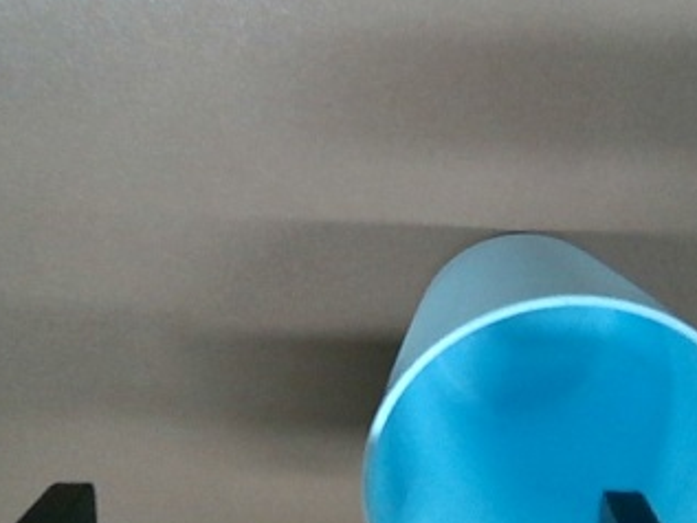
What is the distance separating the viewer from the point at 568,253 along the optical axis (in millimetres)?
210

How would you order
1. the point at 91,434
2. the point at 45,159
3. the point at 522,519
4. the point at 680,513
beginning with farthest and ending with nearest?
the point at 91,434
the point at 45,159
the point at 522,519
the point at 680,513

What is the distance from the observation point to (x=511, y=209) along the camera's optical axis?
230 millimetres

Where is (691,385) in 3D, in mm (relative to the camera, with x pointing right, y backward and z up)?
(77, -188, -28)

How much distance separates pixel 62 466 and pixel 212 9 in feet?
0.469

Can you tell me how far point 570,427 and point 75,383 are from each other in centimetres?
14.2

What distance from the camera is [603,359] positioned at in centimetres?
23.5

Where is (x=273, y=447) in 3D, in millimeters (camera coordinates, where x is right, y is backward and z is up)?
(-22, -256, -54)

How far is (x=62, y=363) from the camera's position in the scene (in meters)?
0.254

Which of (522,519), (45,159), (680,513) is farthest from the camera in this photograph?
(45,159)

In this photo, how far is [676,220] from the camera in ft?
0.744

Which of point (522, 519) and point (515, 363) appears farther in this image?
point (515, 363)

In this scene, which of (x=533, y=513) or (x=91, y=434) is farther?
(x=91, y=434)

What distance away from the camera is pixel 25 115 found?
23.3 centimetres

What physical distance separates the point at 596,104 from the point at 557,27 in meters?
0.023

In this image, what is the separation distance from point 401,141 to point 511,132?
0.029 m

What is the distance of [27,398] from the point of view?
0.847 feet

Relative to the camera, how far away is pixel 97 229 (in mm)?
241

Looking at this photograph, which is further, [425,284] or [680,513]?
[425,284]

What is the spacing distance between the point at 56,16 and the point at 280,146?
2.66 inches

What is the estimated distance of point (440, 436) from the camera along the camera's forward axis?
22.4cm

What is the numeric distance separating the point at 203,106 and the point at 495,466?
122mm

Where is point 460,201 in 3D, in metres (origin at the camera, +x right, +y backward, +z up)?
(0.031, -0.230, 0.017)
